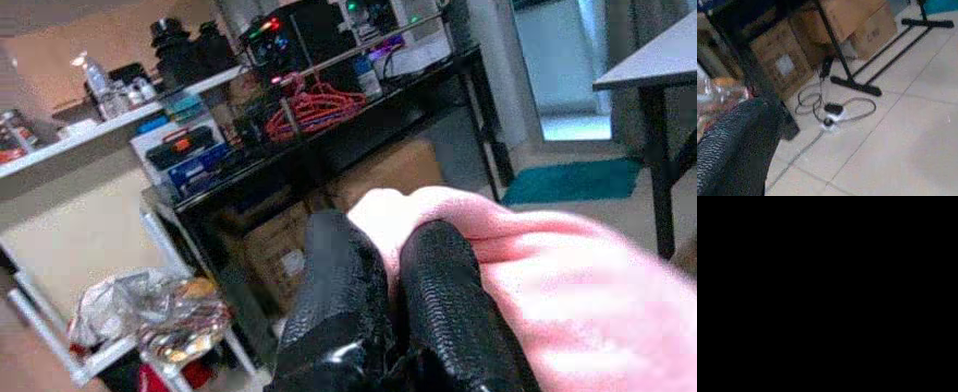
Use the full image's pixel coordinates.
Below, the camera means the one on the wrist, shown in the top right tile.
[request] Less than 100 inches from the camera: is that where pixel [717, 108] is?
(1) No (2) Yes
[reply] (2) Yes
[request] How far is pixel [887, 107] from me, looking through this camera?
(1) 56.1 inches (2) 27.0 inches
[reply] (1) 56.1 inches
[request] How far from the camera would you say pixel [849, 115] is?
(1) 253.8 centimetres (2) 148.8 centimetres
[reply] (2) 148.8 centimetres
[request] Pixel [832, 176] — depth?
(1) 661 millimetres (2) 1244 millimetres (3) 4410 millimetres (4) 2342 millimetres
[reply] (2) 1244 millimetres
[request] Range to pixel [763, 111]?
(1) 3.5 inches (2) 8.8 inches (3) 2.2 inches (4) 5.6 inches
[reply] (1) 3.5 inches
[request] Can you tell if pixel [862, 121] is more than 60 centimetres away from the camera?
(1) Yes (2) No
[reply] (1) Yes
